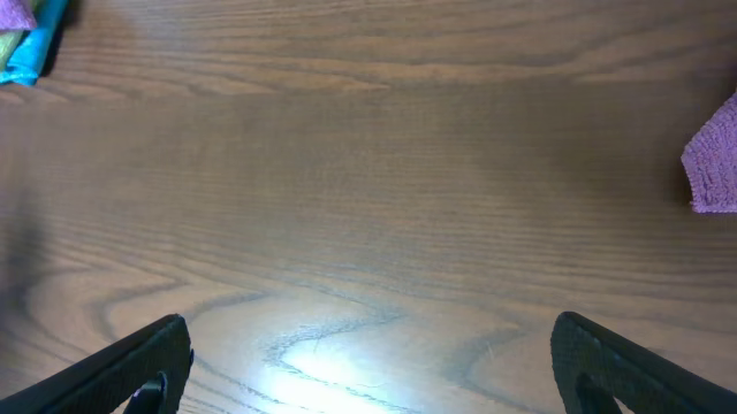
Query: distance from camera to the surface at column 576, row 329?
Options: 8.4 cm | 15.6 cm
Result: 8.4 cm
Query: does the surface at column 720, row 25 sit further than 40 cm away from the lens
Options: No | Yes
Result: No
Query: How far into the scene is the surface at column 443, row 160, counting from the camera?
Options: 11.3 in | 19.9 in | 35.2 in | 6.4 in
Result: 11.3 in
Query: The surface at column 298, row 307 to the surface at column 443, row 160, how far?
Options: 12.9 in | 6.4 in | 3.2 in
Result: 6.4 in
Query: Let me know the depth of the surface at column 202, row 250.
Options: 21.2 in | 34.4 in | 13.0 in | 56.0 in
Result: 13.0 in
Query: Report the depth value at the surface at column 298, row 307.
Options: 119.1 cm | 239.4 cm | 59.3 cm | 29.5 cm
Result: 29.5 cm
